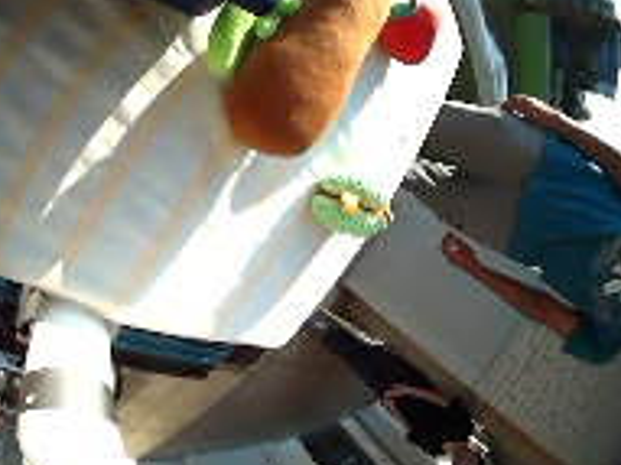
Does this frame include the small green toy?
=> Yes.
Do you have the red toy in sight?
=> Yes.
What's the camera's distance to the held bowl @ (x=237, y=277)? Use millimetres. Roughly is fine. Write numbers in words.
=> Not in view.
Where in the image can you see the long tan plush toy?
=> (x=303, y=53)
